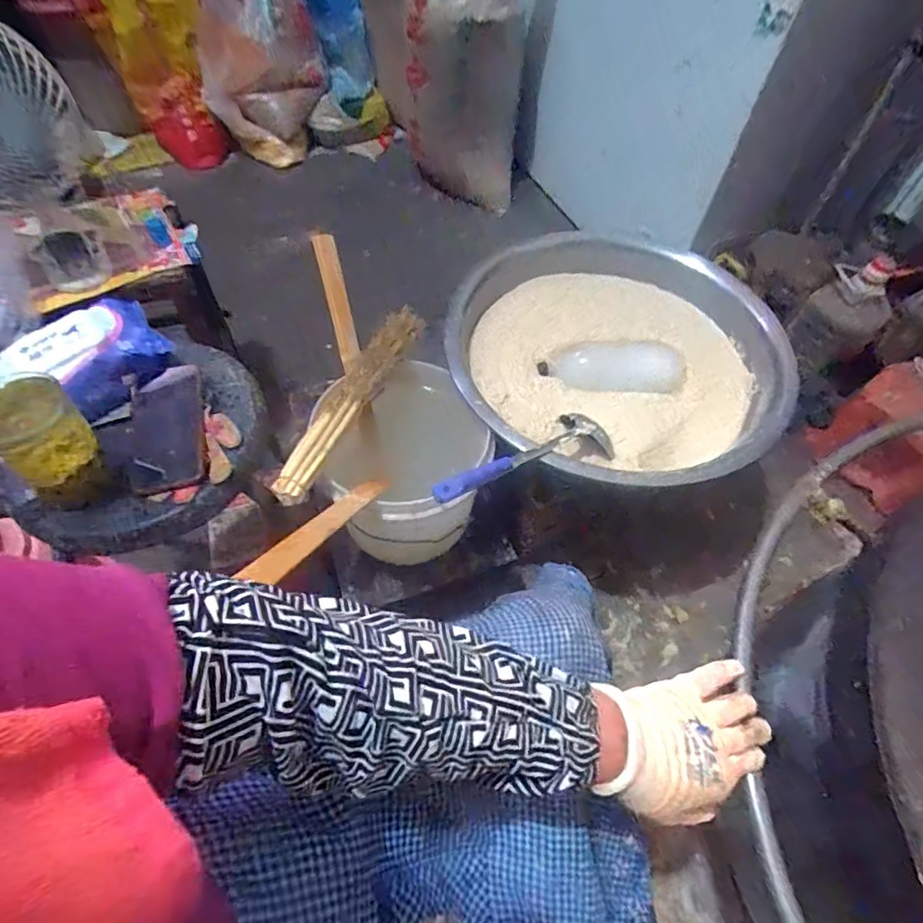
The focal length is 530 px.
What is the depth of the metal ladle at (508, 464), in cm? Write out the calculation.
Edges: (432, 488), (611, 440)
Physical size across the view ≈ 24.1 cm
Size in pixels = √((611 − 432)² + (488 − 440)²) = 185 px
Distance = focal length × physical size ÷ size in pixels = 530 × 24.1 ÷ 185 = 69.0 cm
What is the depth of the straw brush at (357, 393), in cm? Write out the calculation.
Edges: (411, 309), (277, 499)
Physical size across the view ≈ 32.3 cm
Size in pixels = √((411 − 277)² + (499 − 309)²) = 232 px
Distance = focal length × physical size ÷ size in pixels = 530 × 32.3 ÷ 232 = 73.8 cm
